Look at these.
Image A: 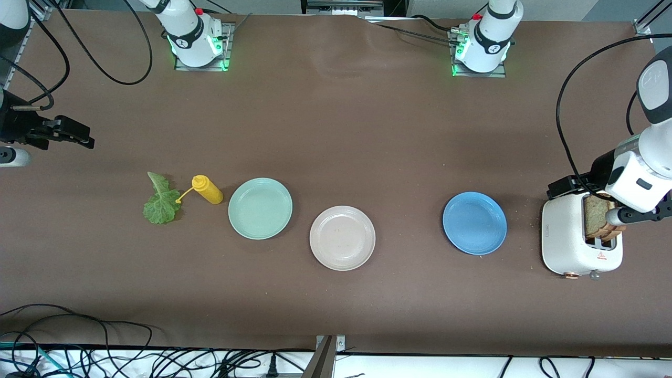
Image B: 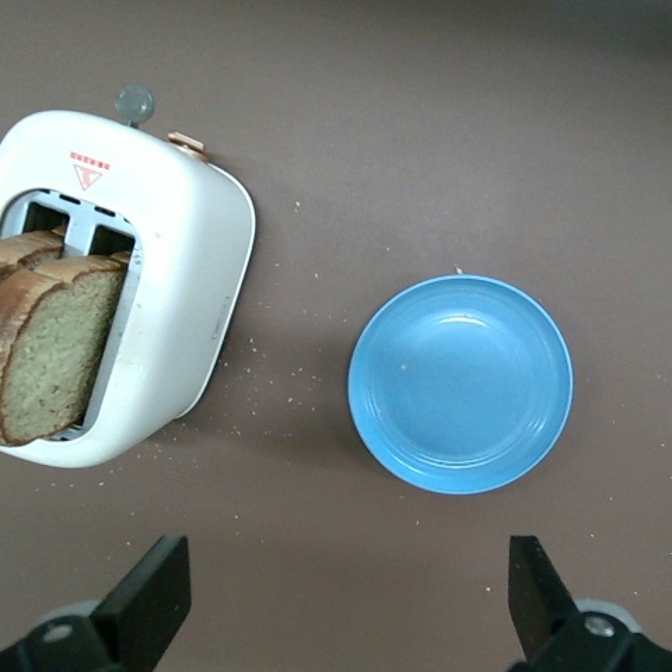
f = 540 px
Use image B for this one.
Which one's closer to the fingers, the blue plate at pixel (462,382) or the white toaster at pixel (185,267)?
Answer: the white toaster
